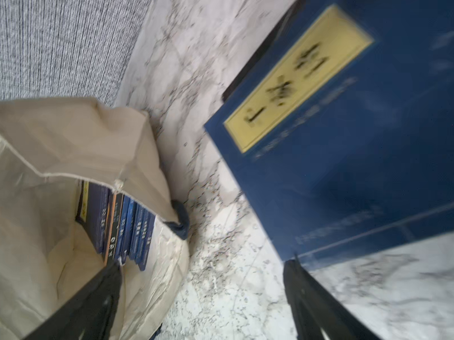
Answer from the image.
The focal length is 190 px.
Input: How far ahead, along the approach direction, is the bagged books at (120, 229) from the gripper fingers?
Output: 7.3 in
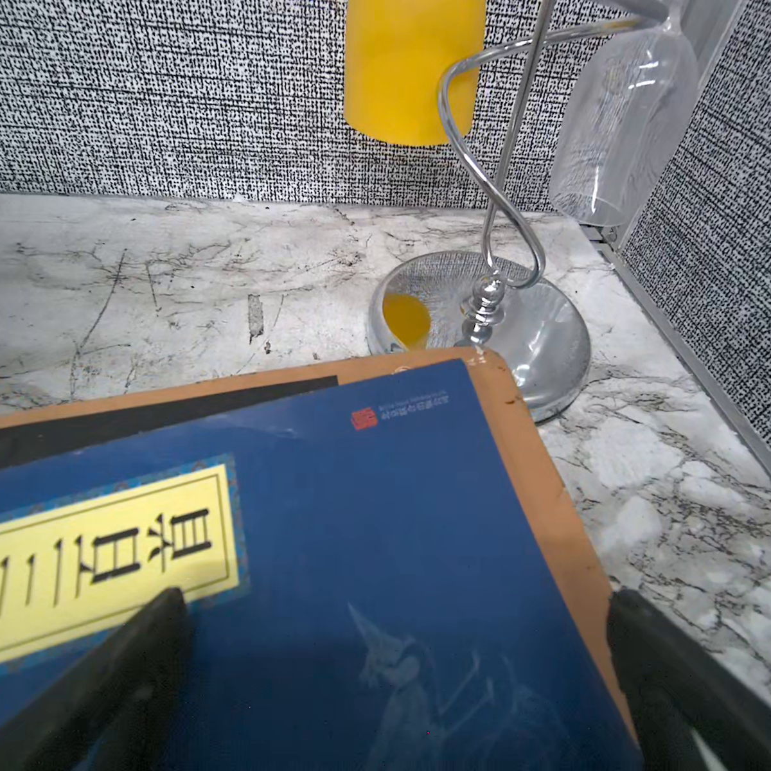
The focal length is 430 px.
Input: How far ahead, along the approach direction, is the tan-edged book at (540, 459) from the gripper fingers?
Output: 1.6 in
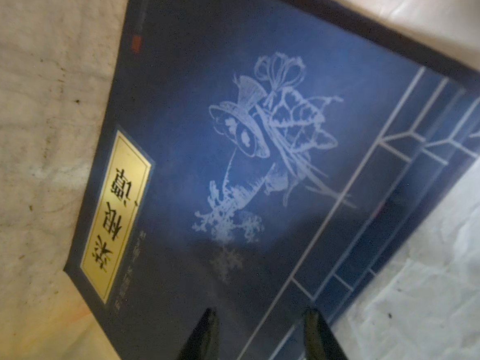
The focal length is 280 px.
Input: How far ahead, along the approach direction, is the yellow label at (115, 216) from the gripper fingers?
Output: 2.7 in
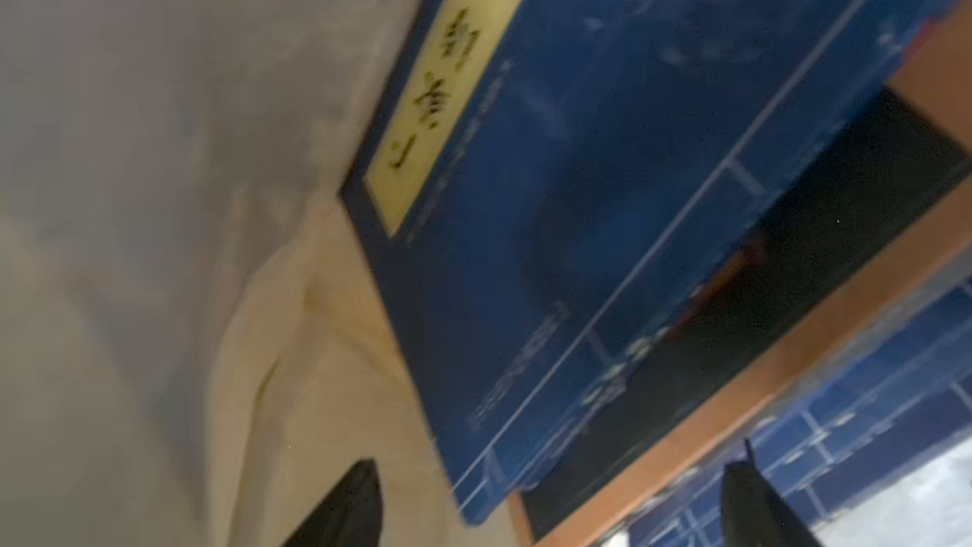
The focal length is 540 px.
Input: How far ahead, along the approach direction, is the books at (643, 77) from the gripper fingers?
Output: 2.2 in
